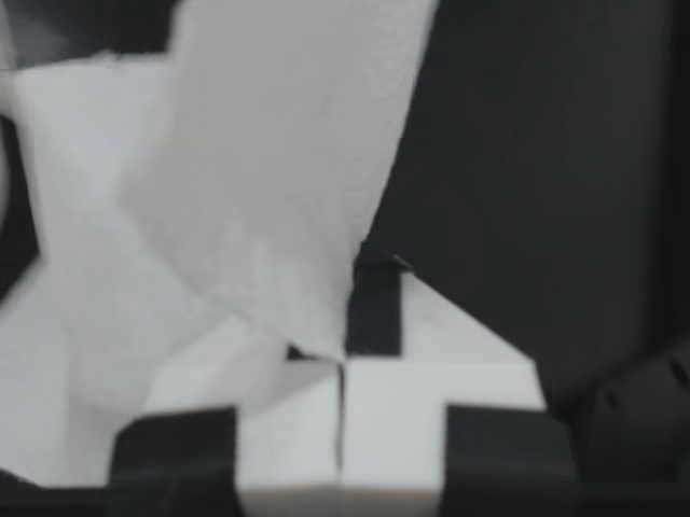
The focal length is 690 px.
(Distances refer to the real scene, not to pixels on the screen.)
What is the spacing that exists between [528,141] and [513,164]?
0.066 feet

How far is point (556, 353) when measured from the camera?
1.018 feet

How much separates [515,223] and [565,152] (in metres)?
0.062

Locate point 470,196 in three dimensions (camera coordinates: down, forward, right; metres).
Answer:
(-0.035, 0.337, 0.063)

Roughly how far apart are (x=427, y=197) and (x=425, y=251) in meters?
0.030

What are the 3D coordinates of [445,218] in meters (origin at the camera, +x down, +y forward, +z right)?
(-0.024, 0.327, 0.049)

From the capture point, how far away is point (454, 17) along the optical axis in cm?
39.5

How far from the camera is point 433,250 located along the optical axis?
1.042 ft

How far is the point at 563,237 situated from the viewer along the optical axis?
0.342 metres

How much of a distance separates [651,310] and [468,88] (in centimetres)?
14.8

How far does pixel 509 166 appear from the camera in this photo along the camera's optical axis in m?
0.353

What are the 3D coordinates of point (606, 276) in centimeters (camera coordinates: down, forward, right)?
(0.4, 33.8, 13.0)

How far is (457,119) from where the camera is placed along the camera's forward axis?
35.8cm

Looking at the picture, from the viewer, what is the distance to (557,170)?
36.1 centimetres

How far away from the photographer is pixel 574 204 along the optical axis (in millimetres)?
354

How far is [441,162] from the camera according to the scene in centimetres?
34.1

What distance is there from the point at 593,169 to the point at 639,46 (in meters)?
0.116

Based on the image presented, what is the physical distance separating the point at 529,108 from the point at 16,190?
26.1cm
